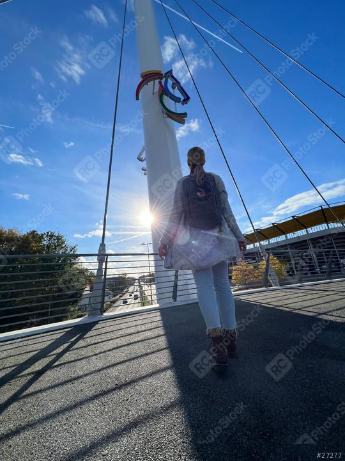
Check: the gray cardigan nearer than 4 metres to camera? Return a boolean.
True
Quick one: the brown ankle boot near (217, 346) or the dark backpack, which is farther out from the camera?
dark backpack
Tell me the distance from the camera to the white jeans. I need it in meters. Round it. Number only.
1.8
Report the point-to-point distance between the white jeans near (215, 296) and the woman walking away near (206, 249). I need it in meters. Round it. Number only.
0.4
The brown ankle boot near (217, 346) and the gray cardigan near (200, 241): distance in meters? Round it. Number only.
0.7
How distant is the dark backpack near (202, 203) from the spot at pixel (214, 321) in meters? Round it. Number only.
0.9
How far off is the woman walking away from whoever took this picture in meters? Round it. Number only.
1.8
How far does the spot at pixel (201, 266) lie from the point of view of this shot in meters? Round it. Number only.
1.8
